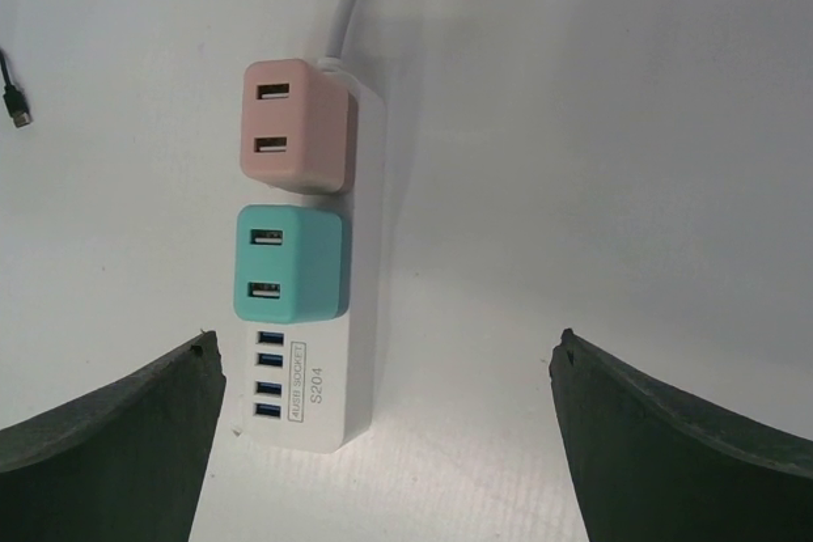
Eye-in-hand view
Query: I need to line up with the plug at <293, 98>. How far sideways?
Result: Left 3.1 centimetres.
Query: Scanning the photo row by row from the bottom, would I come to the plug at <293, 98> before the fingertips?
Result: No.
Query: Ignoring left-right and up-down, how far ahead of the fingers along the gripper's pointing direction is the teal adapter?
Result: 4.8 centimetres.
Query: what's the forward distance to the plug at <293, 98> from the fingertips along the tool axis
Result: 8.3 centimetres.
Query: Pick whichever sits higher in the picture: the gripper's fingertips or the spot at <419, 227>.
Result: The spot at <419, 227>.
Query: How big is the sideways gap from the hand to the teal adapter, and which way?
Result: Left 3.3 centimetres.
